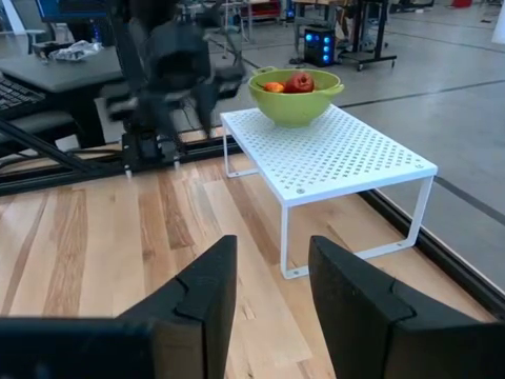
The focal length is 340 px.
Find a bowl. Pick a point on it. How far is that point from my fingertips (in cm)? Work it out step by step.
Where the fingertips would meet: pixel (276, 248), depth: about 10.9 cm
Bowl: pixel (294, 110), depth: about 53.0 cm
Forward = object depth - fingertip depth = 53.0 - 10.9 = 42.1 cm
Right of the fingertips: about 6.8 cm
Down from the fingertips: about -14.3 cm
Total distance = sqrt(forward^2 + right^2 + down^2) = sqrt(42.1^2 + 6.8^2 + (-14.3)^2) = 45.0 cm
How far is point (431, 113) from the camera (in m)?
3.442
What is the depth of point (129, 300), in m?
0.456
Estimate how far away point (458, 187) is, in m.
2.300
